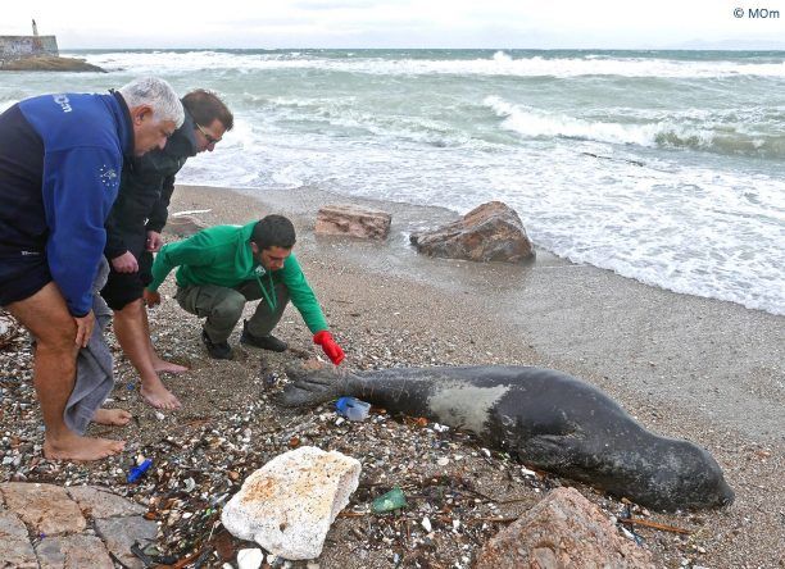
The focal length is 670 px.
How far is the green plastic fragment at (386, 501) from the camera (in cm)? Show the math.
Endpoints: (370, 507), (405, 495)
Real size ~ 16.7 cm
Apparent size = sqrt((405 - 370)**2 + (507 - 495)**2) = 37 px
Distance from the camera = focal length * real size / apparent size = 670 * 16.7 / 37 = 302.4 cm
